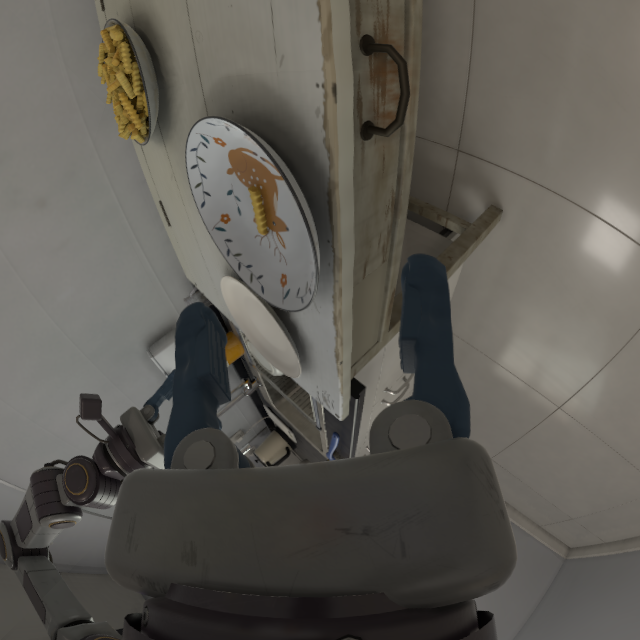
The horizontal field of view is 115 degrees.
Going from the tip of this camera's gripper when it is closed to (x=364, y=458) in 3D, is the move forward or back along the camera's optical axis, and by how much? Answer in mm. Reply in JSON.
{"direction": "back", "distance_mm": 75}

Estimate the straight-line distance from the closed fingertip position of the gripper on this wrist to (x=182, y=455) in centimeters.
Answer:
7.4

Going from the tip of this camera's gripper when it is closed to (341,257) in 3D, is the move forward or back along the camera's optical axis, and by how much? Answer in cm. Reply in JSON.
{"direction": "forward", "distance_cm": 14.1}

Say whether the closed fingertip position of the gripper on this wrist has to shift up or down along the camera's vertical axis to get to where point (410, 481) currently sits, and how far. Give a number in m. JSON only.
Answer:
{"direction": "down", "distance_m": 0.032}

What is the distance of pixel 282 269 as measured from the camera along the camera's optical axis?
1.065 feet

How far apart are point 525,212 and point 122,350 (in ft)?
4.292

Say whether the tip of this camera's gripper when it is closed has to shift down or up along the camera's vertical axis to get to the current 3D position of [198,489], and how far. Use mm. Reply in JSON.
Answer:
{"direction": "down", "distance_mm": 38}

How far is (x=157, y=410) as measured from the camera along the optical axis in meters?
0.351

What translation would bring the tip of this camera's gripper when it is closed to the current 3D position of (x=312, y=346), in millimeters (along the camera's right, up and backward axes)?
(-5, -44, -302)

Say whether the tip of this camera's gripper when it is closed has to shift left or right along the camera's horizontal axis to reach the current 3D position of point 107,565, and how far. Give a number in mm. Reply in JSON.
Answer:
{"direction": "left", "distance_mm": 34}

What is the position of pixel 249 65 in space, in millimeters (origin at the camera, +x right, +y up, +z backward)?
(-53, 193, -183)

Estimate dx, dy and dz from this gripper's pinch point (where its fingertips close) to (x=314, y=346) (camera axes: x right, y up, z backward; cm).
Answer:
(-0.2, -4.3, -29.7)

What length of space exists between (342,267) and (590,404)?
1.331 meters

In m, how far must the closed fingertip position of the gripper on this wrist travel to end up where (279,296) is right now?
0.213

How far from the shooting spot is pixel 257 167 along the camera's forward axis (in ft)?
0.819

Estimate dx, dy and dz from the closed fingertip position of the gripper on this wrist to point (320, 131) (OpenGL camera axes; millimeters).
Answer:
(5, 117, -63)

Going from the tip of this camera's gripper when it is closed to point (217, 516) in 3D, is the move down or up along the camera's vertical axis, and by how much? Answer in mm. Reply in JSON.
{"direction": "down", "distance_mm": 40}

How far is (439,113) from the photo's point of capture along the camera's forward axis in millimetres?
802

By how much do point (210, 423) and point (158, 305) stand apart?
2.971 ft

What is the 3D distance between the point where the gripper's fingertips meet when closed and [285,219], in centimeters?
16.9
